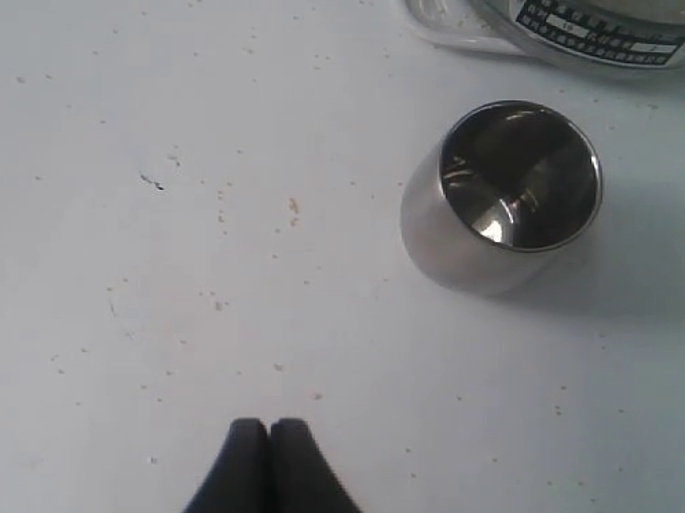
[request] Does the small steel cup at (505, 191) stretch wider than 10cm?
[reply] No.
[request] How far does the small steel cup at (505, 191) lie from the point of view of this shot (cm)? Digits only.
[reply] 33.2
